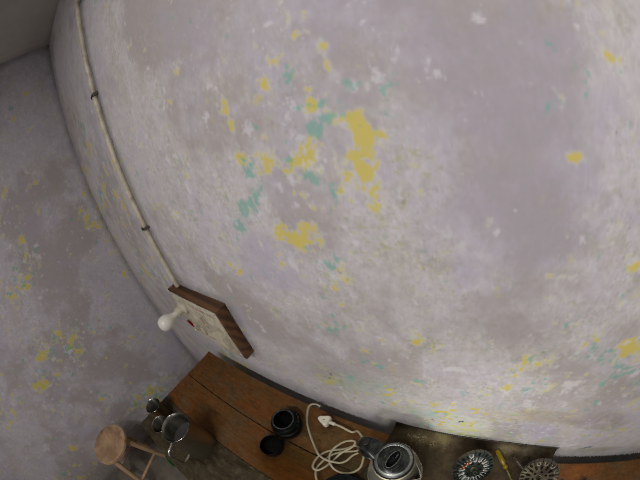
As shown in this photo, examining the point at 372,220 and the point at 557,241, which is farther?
the point at 372,220

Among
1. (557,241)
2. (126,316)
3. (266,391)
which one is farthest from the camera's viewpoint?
(126,316)

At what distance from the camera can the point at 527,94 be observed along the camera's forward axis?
0.580 ft

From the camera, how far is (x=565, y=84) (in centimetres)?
14.8

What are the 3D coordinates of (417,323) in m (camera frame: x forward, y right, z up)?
(0.412, 0.159, -0.137)

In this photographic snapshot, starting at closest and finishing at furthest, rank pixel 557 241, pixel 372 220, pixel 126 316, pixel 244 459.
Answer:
pixel 557 241 → pixel 372 220 → pixel 244 459 → pixel 126 316

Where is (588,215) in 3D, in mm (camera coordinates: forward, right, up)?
(192, 291, 27)

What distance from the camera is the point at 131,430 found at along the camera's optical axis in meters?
1.284

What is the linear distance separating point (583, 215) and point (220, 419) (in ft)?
3.681

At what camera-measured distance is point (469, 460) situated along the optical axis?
45.7 centimetres

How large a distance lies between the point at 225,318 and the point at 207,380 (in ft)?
1.450

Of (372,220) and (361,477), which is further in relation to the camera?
(361,477)

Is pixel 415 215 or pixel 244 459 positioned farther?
pixel 244 459

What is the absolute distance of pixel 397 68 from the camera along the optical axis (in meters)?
0.231

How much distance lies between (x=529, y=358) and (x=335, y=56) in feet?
1.702

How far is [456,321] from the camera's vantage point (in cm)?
36.7

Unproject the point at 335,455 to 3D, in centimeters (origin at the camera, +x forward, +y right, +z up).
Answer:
(62.9, 4.6, -63.8)

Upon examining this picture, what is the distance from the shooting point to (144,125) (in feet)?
1.687

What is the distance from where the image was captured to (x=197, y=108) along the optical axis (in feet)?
1.313

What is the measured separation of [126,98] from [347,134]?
0.605 m

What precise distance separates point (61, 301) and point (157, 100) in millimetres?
1404

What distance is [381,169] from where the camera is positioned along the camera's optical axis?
1.006 feet

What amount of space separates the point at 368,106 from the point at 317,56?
0.279 feet
